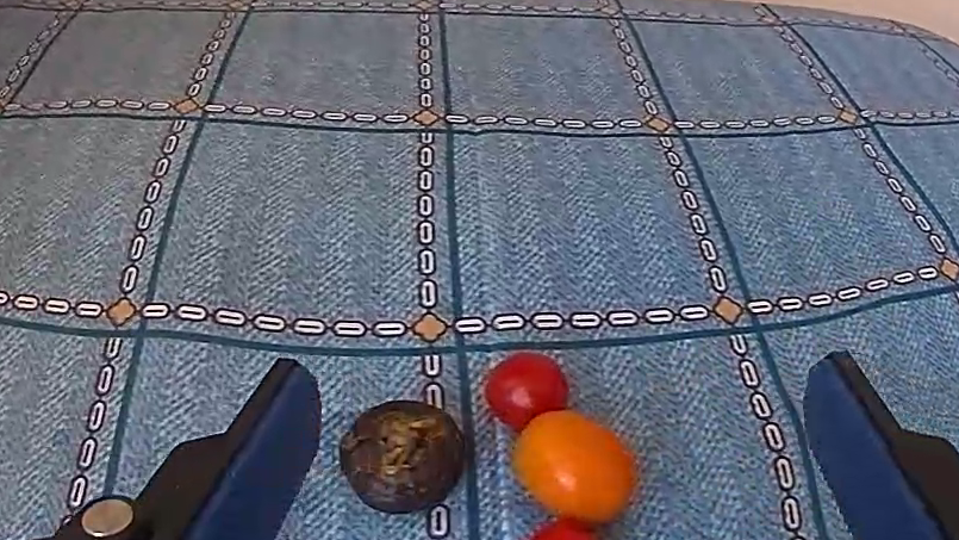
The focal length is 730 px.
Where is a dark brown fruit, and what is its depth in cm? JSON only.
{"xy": [400, 454], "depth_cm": 21.5}
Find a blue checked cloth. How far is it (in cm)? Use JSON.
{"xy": [69, 228], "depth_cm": 27.2}
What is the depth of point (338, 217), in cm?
31.2
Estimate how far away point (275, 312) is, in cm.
26.9
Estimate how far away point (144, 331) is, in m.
0.25
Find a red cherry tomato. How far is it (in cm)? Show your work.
Pixel: (525, 384)
Edge pixels: (488, 405), (561, 369)
Size in the image = sqrt((561 - 488)**2 + (405 - 369)**2) = 81 px
Actual size ~ 2.8 cm
Depth = focal length * actual size / size in the image = 730 * 2.8 / 81 = 25.2 cm
